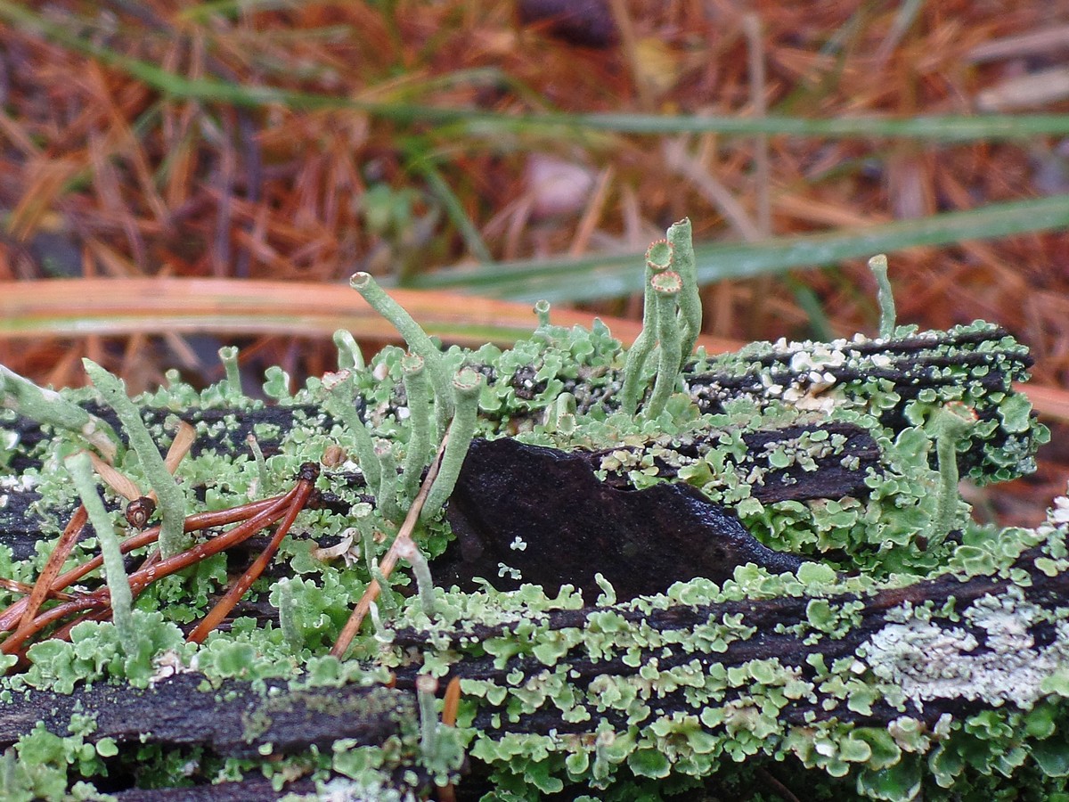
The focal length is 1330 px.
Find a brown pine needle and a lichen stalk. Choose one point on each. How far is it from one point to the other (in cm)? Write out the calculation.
Brown pine needle: at (388, 558), depth: about 14.5 cm
Lichen stalk: at (108, 552), depth: about 13.1 cm
Gap in the image plane: about 2.6 cm
Depth gap = 14.5 - 13.1 = 1.4 cm
Total distance = sqrt(gap in the image plane^2 + depth gap^2) = sqrt(2.6^2 + 1.4^2) = 3.0 cm
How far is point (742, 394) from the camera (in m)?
0.163
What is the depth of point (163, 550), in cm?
14.7
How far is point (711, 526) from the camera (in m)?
0.146
